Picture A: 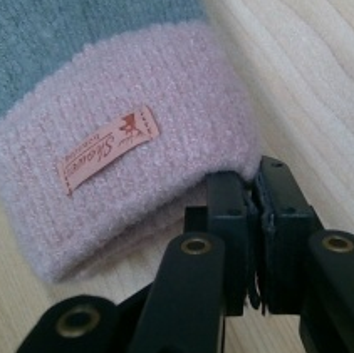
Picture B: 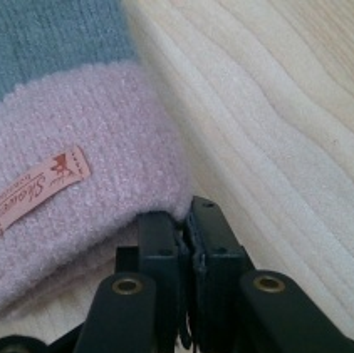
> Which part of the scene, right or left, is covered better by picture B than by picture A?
Right
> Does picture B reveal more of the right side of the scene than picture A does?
Yes
